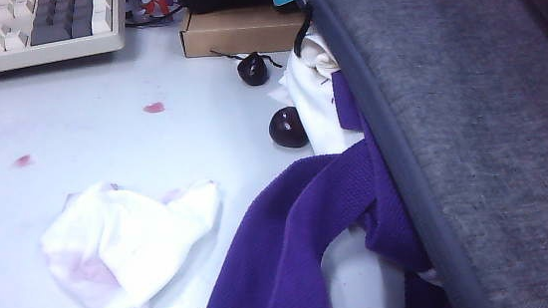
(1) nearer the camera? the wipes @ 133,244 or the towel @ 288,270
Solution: It looks like the towel is nearer.
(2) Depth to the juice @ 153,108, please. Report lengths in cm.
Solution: Its depth is about 39.7 cm.
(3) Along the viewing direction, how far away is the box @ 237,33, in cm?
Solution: Close to 44.4 cm.
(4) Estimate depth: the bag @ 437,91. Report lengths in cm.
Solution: Roughly 22.6 cm from the viewpoint.
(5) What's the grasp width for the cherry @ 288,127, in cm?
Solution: I'd put it at 2.5 cm.
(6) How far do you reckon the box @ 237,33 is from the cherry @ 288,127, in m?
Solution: They're about 0.161 m apart.
